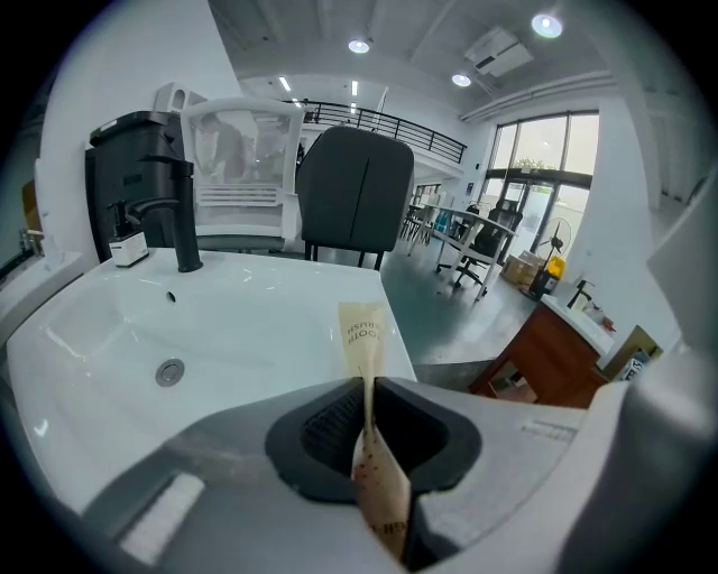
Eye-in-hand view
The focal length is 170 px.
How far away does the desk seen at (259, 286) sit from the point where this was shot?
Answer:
0.216 m
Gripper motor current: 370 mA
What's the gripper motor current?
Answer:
370 mA
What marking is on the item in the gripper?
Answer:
Printed lettering
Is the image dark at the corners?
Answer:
Yes, black at the corners
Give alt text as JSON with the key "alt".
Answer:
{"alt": "Fisheye view of a gripper holding a paper packet over a white sink, with chairs and tall windows behind"}
